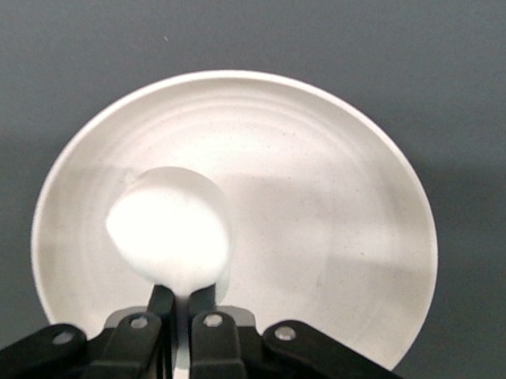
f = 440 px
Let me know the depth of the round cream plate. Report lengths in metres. 0.232 metres.
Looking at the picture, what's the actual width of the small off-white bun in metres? 0.042 metres.
